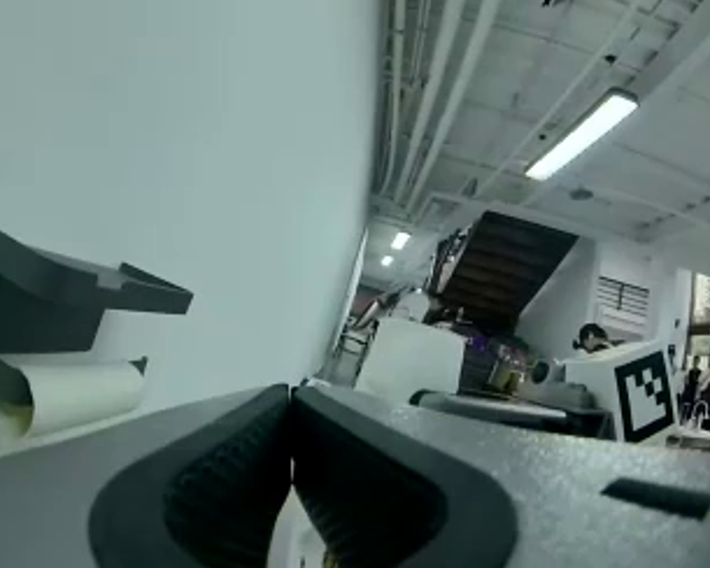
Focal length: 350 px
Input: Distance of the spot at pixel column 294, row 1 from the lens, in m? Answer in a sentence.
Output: The spot at pixel column 294, row 1 sits 0.487 m from the camera.
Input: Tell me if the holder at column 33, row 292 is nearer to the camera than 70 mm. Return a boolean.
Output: False
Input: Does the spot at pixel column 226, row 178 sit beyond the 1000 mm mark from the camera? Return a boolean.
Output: False
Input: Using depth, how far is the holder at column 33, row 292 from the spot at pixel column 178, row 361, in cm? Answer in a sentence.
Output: As the crow flies, the holder at column 33, row 292 to the spot at pixel column 178, row 361 is 40.8 cm.
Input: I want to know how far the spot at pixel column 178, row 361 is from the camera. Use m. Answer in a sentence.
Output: The depth of the spot at pixel column 178, row 361 is 0.505 m.
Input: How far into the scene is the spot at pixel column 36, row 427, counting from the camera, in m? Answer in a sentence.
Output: The spot at pixel column 36, row 427 sits 0.139 m from the camera.
